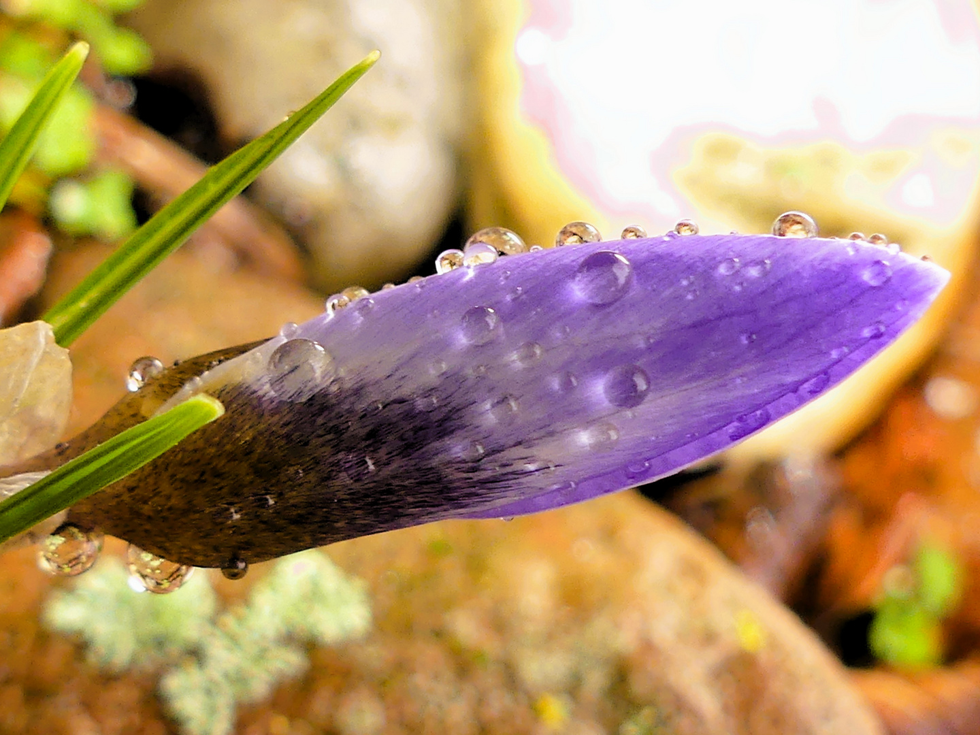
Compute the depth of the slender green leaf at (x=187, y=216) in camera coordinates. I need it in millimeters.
55mm
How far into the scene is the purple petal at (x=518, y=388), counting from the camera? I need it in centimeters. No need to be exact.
5cm
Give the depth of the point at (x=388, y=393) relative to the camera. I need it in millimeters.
46mm
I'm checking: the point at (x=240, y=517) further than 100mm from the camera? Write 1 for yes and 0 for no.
0
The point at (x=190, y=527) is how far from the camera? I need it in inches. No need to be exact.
2in
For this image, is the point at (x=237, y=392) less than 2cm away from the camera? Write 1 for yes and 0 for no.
0
